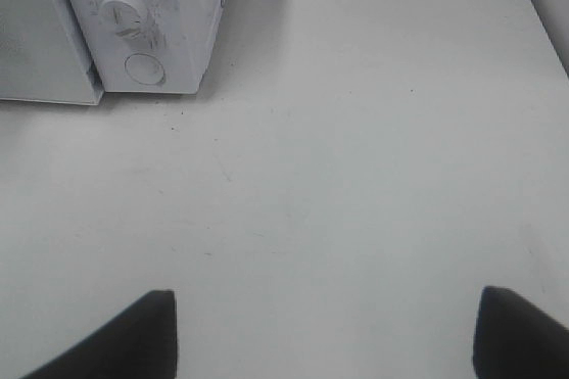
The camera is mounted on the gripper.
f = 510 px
(1) Which way is the round button @ (x=144, y=68), left or right of the gripper jaws?
Solution: left
(2) Please give the three-axis offset from the jaws to the microwave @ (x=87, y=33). (in m) Count left and up and forward as positive.
Solution: 0.207, 0.041, 0.386
(3) distance from camera to the round button @ (x=144, y=68), in m?
Solution: 0.492
(4) Where does the round button @ (x=144, y=68) lie vertically with respect to the gripper's line of approach, according to the wrist camera, in m? Use signs: + is up.
Solution: 0.007
